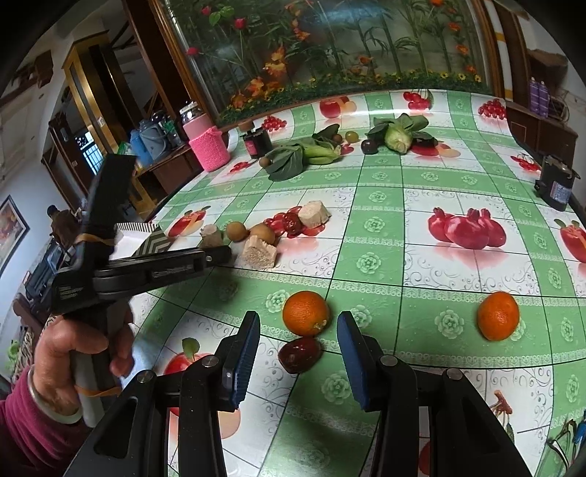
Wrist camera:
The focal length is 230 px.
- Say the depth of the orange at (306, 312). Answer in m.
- From the viewpoint of this photo, the orange at (306, 312) is 0.141m away.
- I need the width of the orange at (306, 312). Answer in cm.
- The orange at (306, 312) is approximately 3.1cm in width.
